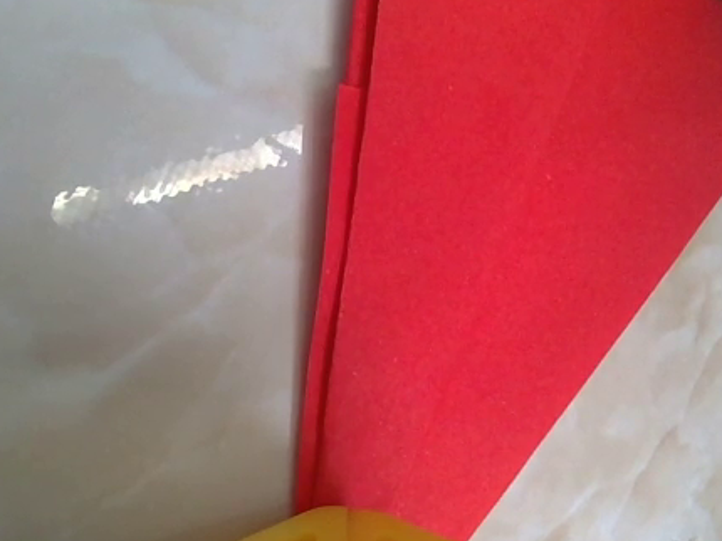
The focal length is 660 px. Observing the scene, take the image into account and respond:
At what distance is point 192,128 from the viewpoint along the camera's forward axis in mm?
76

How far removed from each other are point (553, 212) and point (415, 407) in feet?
0.134

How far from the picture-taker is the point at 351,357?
0.300 feet

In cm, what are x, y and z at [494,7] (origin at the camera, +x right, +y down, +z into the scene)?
(2.0, -3.9, 10.0)

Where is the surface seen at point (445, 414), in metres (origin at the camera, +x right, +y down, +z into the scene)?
(0.013, 0.022, 0.103)

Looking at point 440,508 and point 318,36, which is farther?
point 440,508

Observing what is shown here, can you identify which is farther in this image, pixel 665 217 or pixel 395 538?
pixel 665 217

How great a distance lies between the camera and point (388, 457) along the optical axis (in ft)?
0.317

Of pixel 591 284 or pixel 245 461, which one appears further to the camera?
pixel 591 284

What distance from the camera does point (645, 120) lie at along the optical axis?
0.408ft

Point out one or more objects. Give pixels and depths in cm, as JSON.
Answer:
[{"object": "red paper", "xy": [521, 197], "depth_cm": 10.8}]

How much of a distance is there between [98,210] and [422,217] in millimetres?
45

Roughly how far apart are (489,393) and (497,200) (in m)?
0.031

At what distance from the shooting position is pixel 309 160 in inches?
3.34

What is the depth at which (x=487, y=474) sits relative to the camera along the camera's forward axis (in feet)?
0.360

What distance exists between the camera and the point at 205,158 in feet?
0.253

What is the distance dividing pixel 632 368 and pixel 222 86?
9.6 cm

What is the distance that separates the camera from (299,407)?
88 millimetres
